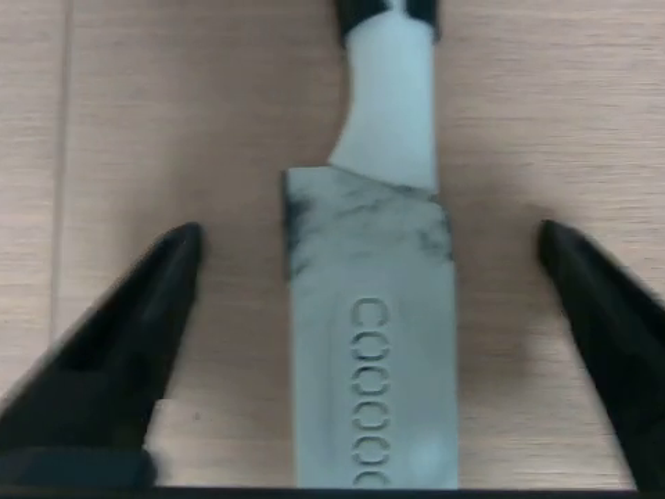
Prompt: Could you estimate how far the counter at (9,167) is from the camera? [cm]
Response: 14.1 cm.

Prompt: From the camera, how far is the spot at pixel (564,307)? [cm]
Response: 11.1 cm.

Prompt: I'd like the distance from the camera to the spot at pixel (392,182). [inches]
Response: 4.9 in.

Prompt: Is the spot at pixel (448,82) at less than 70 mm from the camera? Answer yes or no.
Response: No.

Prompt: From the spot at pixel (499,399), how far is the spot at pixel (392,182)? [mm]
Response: 71 mm.

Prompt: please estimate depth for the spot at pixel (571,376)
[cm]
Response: 13.2 cm.

